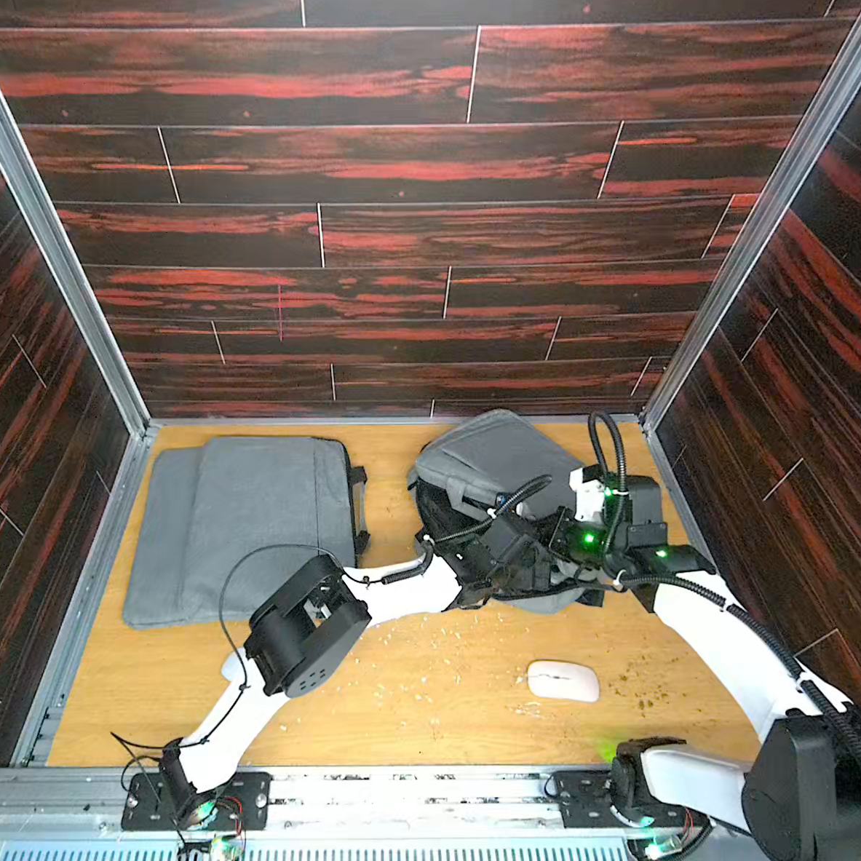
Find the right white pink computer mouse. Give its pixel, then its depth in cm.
(568, 680), 83.9 cm
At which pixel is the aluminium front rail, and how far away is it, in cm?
(506, 806), 75.9 cm
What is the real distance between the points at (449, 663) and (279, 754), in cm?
29.7
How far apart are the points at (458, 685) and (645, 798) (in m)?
0.286
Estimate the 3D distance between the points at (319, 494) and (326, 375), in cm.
27.3
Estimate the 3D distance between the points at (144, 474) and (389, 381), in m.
0.557
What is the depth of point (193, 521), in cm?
96.0
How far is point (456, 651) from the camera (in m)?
0.881
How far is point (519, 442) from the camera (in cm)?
112.2
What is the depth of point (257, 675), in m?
0.573
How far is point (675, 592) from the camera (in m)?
0.561
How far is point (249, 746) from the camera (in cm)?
63.9
